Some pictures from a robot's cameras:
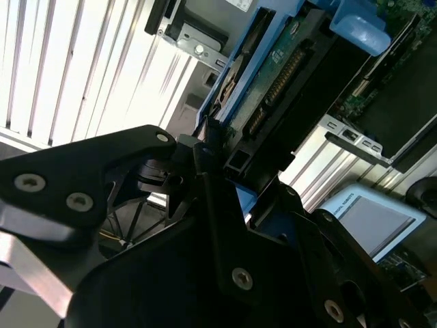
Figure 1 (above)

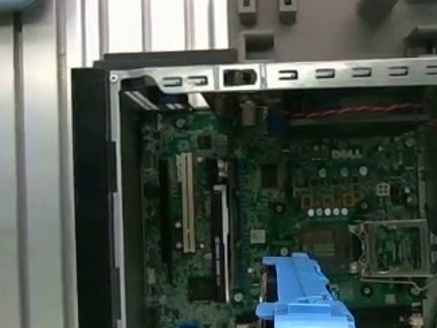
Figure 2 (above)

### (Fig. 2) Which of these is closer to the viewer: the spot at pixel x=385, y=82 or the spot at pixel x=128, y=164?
spot at pixel x=385, y=82

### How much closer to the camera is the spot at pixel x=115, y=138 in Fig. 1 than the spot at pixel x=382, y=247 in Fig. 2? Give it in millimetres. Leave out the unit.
358

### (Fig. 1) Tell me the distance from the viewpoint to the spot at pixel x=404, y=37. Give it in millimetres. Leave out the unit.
344

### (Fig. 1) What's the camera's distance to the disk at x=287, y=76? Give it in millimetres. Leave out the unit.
103

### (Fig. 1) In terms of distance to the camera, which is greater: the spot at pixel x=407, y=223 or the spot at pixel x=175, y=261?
spot at pixel x=407, y=223

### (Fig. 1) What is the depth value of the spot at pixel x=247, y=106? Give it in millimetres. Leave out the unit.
125

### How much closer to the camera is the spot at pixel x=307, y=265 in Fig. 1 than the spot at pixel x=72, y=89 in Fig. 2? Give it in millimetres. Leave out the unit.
245

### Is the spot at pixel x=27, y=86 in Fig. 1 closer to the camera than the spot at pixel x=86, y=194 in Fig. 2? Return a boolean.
false

